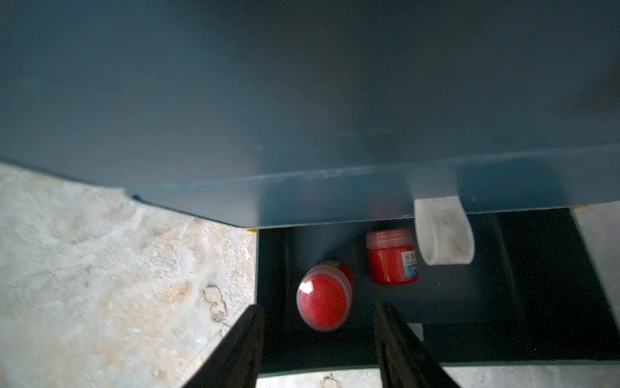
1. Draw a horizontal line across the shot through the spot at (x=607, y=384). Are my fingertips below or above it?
above
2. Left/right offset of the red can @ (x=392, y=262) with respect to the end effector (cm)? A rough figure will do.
5cm right
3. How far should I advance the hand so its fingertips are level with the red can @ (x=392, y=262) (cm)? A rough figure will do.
5cm
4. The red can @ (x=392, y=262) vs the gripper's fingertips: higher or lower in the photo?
higher
